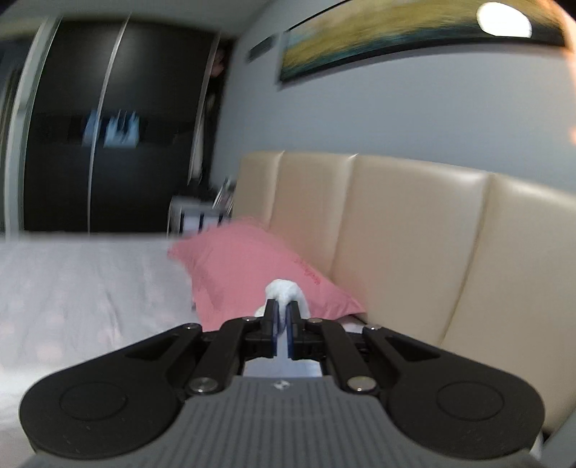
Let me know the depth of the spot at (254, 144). 168.1 cm
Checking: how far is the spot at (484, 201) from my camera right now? 52.1 cm
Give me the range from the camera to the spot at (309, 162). 106.7 cm
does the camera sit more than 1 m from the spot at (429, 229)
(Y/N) N
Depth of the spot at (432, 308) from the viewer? 63.8 cm
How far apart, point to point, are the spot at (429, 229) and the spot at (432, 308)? 21.6 cm
